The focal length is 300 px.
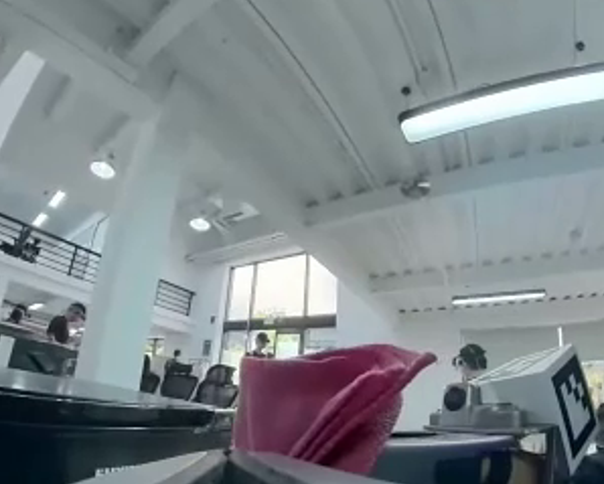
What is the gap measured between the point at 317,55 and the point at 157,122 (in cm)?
94.3

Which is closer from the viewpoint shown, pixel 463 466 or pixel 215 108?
pixel 463 466

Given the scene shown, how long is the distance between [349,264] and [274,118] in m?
2.163

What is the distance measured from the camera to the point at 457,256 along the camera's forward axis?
3.662 meters

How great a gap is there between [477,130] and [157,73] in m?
2.044

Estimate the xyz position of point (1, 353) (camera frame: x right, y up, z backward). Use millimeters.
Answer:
(-1338, -460, -888)

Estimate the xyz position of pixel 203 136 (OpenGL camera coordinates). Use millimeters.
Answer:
(-587, 680, -1848)

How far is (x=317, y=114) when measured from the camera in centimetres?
202.1

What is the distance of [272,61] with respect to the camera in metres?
1.675

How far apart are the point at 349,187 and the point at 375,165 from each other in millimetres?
331

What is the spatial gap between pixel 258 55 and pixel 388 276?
132.73 inches

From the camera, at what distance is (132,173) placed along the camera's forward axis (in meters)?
1.434

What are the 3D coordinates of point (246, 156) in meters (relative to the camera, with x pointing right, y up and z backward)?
(-0.379, 0.617, -2.178)

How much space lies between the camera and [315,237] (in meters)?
3.047

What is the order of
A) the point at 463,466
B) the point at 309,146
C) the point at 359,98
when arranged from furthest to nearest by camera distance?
the point at 309,146 → the point at 359,98 → the point at 463,466

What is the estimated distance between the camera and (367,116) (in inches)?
79.76

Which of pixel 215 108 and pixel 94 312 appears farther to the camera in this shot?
pixel 215 108

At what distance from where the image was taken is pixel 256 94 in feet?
6.117

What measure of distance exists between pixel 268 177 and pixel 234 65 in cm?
90.3

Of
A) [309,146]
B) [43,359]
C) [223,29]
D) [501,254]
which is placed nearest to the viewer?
[43,359]

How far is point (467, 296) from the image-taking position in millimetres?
3911

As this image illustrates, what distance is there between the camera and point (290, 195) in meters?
2.682

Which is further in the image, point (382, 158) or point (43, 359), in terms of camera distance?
point (382, 158)
